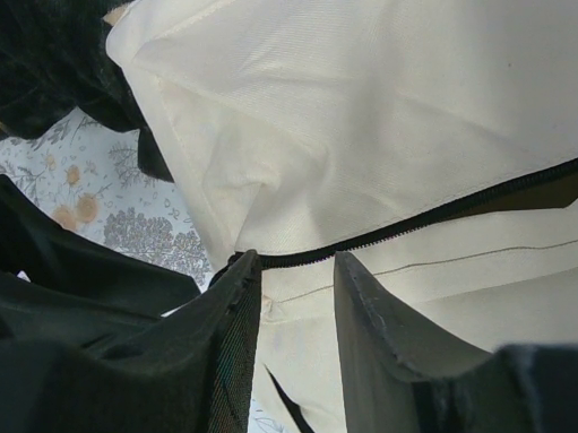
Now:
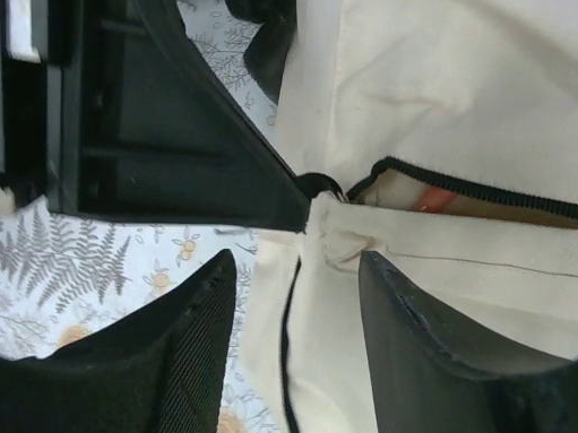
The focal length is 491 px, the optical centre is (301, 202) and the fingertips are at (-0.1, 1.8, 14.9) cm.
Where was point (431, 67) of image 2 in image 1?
[244, 157]
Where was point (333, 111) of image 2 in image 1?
[208, 205]
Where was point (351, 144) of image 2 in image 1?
[234, 224]
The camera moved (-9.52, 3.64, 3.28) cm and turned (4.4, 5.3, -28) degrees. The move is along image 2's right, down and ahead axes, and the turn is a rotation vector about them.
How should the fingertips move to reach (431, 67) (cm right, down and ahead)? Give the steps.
Match in image 1: (244, 157)
Lens distortion: small
Without the rotation = (244, 157) rotated by (-4.4, -5.3, 28) degrees = (219, 160)
Disparity in x = 219 − 431 = -212 px
Pixels from centre = 219 − 301 = -82 px
Depth = (focal length × move right − pixels from centre × move ahead) / disparity = (491 × (-9.52) − (-82) × 3.28) / (-212) = (-4674.32 − (-268.96)) / (-212) = -4405.36 / (-212) = 20.8 cm
Right of the camera = (x − centre x) × depth / focal length = (431 − 301) × 20.8 / 491 = 5.5 cm
Down from the camera = (y − centre y) × depth / focal length = (67 − 202) × 20.8 / 491 = -5.7 cm
Offset = (right, down, depth) − fingertips = (5.5, -5.7, 20.8) − (-0.1, 1.8, 14.9) = (5.6, -7.5, 5.9) cm
Between the fingers? no
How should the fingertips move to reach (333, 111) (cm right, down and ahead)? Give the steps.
Match in image 1: (208, 205)
Lens distortion: small
Without the rotation = (208, 205) rotated by (-4.4, -5.3, 28) degrees = (162, 186)
Disparity in x = 162 − 333 = -171 px
Pixels from centre = 162 − 301 = -139 px
Depth = (focal length × move right − pixels from centre × move ahead) / disparity = (491 × (-9.52) − (-139) × 3.28) / (-171) = (-4674.32 − (-455.92)) / (-171) = -4218.4 / (-171) = 24.7 cm
Right of the camera = (x − centre x) × depth / focal length = (333 − 301) × 24.7 / 491 = 1.6 cm
Down from the camera = (y − centre y) × depth / focal length = (111 − 202) × 24.7 / 491 = -4.6 cm
Offset = (right, down, depth) − fingertips = (1.6, -4.6, 24.7) − (-0.1, 1.8, 14.9) = (1.7, -6.4, 9.8) cm
Between the fingers? no
